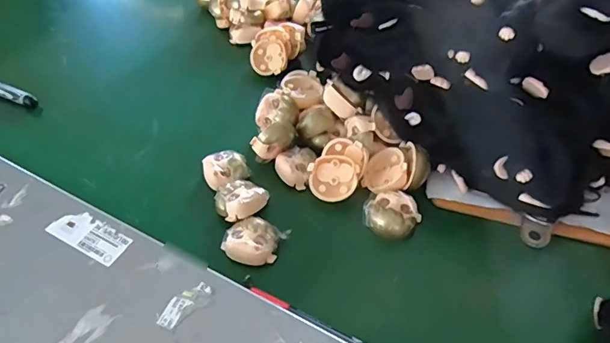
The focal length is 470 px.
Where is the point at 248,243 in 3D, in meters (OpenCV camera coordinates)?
(-0.051, 0.065, 0.425)

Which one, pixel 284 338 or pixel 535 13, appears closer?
pixel 284 338

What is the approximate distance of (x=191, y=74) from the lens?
2.024 feet

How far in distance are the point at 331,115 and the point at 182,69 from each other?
23.4 centimetres

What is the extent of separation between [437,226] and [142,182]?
12.51 inches

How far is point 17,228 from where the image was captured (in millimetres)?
428

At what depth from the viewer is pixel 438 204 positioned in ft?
1.547

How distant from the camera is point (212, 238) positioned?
1.486 feet

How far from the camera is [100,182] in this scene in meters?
0.498

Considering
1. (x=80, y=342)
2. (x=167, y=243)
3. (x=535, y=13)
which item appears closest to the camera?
(x=80, y=342)

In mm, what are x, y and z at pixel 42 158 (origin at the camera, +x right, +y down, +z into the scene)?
(-309, -15, 551)

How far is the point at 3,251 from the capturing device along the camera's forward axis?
0.415m

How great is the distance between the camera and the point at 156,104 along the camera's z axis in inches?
22.61

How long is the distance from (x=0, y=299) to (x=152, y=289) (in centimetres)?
12.8

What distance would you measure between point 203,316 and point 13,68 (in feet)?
2.649

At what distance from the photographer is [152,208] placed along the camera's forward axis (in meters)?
0.470

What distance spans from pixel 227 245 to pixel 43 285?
157 millimetres

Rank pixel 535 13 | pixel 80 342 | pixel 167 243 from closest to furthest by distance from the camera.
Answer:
pixel 80 342, pixel 535 13, pixel 167 243

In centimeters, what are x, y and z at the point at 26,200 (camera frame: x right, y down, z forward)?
(-26.7, 2.7, 44.8)

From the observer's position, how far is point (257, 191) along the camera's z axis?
1.503 ft

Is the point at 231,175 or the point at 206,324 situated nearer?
the point at 206,324

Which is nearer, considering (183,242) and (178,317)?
(178,317)

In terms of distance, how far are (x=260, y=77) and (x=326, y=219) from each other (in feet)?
0.773
